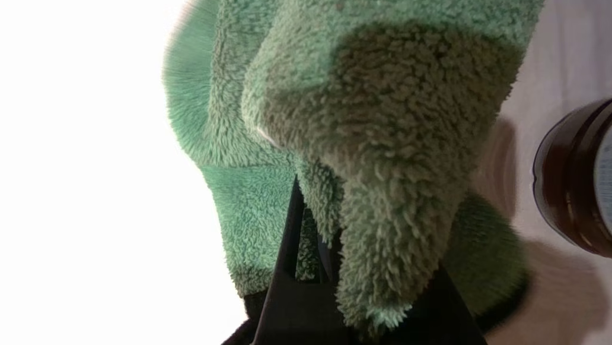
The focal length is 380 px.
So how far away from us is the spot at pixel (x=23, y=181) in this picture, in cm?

17.5cm

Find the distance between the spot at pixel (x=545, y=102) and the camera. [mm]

172mm

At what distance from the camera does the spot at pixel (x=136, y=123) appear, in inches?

6.9in

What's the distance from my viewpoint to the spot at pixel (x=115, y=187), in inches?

6.9in

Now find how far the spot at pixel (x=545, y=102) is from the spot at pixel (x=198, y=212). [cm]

16.8cm

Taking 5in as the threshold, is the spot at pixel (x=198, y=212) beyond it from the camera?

yes

